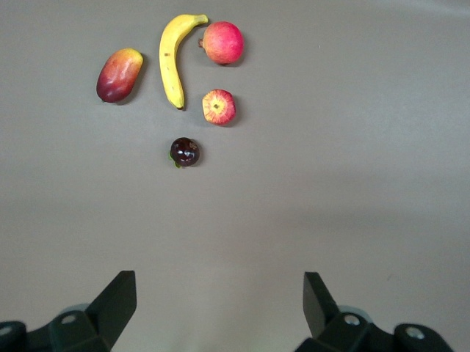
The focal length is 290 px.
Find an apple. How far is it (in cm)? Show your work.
Position in the image: (219, 109)
Endpoints: (216, 89), (221, 124)
Apparent size = √((221 - 216)² + (124 - 89)²) = 35 px
Real size ≈ 6.9 cm
Depth = focal length × real size / apparent size = 290 × 6.9 / 35 = 57.2 cm
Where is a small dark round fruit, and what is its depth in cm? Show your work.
Position in the image: (185, 149)
Endpoints: (170, 152), (199, 152)
Apparent size = 199 - 170 = 29 px
Real size ≈ 5.9 cm
Depth = focal length × real size / apparent size = 290 × 5.9 / 29 = 59.0 cm
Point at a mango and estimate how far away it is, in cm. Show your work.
Position in the image: (121, 69)
Endpoints: (107, 102), (129, 47)
Apparent size = √((129 - 107)² + (102 - 47)²) = 59 px
Real size ≈ 11.7 cm
Depth = focal length × real size / apparent size = 290 × 11.7 / 59 = 57.5 cm
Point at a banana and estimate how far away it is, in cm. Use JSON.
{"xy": [180, 26], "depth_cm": 55.2}
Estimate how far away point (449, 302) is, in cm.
63.7
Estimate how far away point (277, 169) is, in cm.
61.7
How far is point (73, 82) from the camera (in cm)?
61.5
